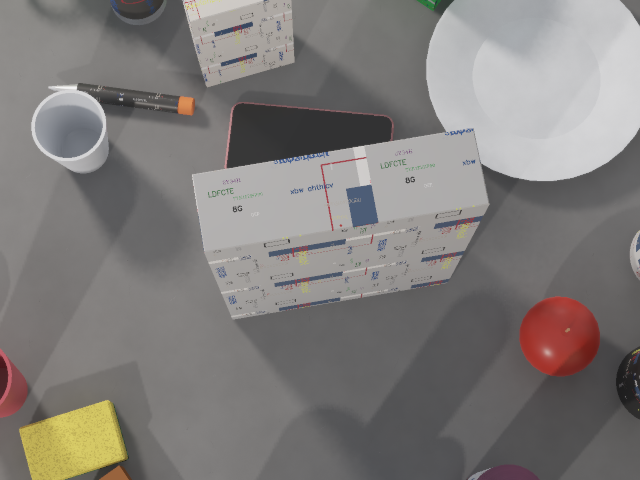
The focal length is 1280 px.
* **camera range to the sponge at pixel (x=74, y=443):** 1.2 m
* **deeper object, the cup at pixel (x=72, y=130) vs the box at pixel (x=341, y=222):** The cup
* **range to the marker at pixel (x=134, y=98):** 1.2 m
